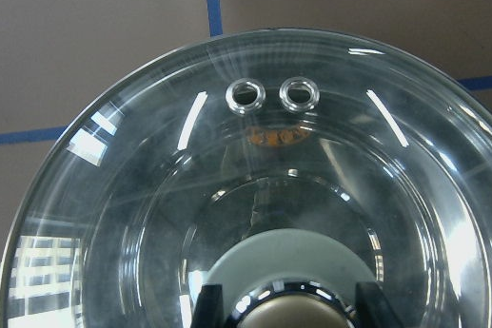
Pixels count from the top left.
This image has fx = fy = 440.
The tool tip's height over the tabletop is seventeen centimetres.
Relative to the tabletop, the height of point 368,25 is zero centimetres.
